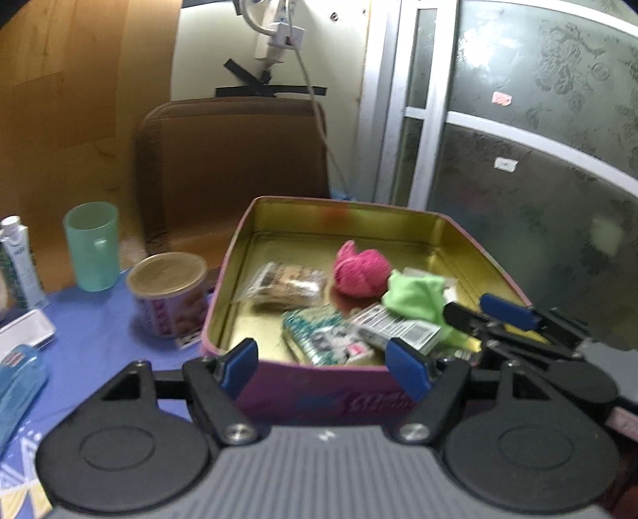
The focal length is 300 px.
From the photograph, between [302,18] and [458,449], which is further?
[302,18]

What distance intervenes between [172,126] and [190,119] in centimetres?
3.1

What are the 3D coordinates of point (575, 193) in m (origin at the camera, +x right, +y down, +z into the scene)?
(0.399, -0.129, 0.337)

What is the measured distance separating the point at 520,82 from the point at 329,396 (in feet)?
1.78

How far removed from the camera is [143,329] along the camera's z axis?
0.869 ft

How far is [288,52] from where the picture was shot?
1.431 ft

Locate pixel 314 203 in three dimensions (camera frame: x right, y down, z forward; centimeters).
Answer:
(-1.9, -10.5, 44.0)

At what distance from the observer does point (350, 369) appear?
173mm

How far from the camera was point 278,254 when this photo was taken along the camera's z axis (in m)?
0.42

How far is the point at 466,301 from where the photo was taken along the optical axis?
1.217 ft

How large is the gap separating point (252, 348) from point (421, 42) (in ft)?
2.25

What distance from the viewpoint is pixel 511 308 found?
0.705 feet

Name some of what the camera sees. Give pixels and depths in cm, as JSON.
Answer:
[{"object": "blue-clothed desk", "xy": [100, 331], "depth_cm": 25.1}]

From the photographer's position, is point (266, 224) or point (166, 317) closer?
point (166, 317)

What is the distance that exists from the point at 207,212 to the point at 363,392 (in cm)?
38.9

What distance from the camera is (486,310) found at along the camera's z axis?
23.7 centimetres

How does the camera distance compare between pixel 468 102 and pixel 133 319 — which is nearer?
pixel 133 319

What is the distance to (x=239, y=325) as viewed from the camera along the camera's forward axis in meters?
0.28
